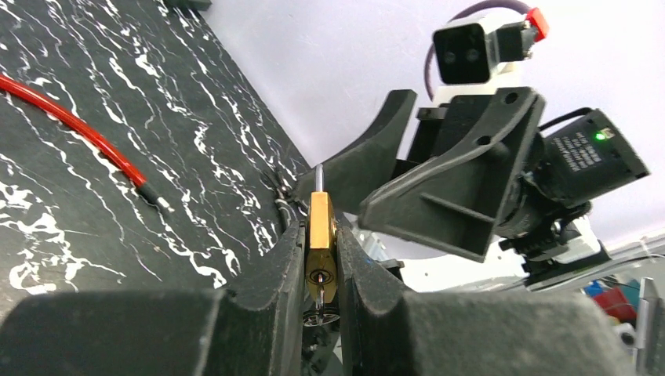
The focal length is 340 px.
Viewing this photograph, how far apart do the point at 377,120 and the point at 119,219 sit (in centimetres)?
31.2

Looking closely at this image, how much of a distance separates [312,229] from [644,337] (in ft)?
2.321

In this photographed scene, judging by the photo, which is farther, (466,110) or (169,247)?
(169,247)

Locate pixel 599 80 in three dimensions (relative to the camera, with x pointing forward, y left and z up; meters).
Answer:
(0.543, -0.444, 0.180)

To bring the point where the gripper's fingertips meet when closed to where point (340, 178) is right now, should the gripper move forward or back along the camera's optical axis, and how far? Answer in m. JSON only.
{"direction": "forward", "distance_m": 0.067}

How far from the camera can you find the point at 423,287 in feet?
1.569

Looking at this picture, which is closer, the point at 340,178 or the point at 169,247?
the point at 340,178

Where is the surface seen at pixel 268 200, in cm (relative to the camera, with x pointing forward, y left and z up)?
(59.4, 10.1, -1.7)

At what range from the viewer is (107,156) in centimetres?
40.4

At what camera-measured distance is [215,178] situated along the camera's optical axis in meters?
0.524

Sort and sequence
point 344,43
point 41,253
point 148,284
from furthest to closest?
point 344,43 > point 148,284 > point 41,253

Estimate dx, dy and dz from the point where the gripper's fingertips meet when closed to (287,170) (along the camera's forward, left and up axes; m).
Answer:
(0.537, 0.076, 0.060)

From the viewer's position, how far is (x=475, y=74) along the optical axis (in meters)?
0.236

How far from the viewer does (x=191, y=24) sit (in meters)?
0.677

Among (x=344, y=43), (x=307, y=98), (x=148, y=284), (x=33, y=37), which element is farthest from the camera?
(x=307, y=98)

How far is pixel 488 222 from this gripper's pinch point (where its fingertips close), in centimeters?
9.7

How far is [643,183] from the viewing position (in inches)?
22.27

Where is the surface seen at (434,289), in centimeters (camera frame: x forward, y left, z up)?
(47.6, -15.3, -13.8)

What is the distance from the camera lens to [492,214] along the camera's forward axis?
18.4cm

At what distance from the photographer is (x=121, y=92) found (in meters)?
0.466

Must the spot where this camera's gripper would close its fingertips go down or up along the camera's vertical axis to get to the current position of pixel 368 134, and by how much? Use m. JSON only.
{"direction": "up", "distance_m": 0.057}

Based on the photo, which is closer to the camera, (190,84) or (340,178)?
(340,178)

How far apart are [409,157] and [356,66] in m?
0.484

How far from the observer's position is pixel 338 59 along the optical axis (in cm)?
69.0

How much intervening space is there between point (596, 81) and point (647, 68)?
0.062 meters

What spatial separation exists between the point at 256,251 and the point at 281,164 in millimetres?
218

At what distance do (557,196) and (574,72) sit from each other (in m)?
0.439
